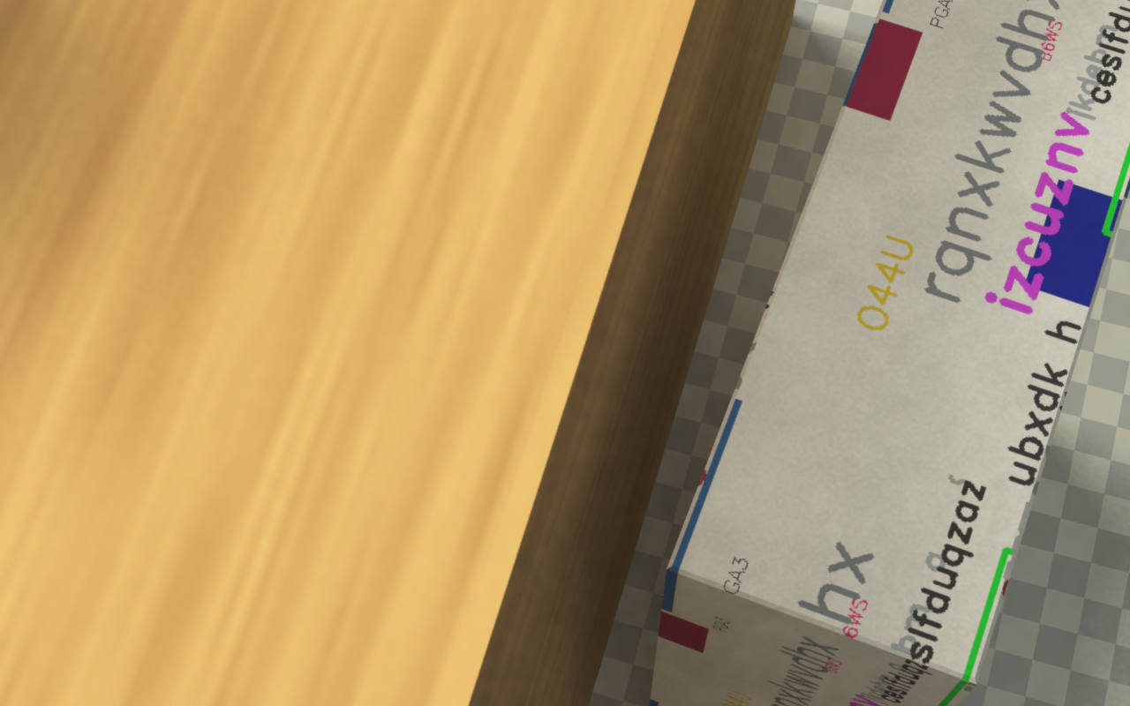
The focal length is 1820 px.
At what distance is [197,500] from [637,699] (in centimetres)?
28.9

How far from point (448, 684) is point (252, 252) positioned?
3.10 inches

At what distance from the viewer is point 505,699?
31.8 cm

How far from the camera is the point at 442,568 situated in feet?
0.912

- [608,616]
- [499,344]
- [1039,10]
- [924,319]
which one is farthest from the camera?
[608,616]

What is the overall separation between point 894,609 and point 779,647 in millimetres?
33

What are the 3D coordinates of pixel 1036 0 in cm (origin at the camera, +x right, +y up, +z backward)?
(10.0, 7.5, -38.6)

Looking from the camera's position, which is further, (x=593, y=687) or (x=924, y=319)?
(x=593, y=687)

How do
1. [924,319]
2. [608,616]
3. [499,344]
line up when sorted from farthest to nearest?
[608,616], [924,319], [499,344]

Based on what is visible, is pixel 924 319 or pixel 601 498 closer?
pixel 924 319

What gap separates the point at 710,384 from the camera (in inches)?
23.08

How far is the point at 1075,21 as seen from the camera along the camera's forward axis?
1.258ft

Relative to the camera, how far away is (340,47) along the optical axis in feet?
1.026

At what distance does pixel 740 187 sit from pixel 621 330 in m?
0.262

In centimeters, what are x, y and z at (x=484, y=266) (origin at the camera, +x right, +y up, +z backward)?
(-1.3, 1.4, -29.7)

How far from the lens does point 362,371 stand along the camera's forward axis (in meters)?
0.290

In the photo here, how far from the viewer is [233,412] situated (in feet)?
0.945

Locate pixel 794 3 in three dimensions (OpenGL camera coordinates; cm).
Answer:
(7.7, 11.8, -61.6)

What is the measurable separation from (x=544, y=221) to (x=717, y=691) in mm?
161

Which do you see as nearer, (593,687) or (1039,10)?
(1039,10)

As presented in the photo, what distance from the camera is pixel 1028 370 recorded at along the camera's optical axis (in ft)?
1.163

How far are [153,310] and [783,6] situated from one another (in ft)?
1.037

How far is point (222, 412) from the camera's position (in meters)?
0.288
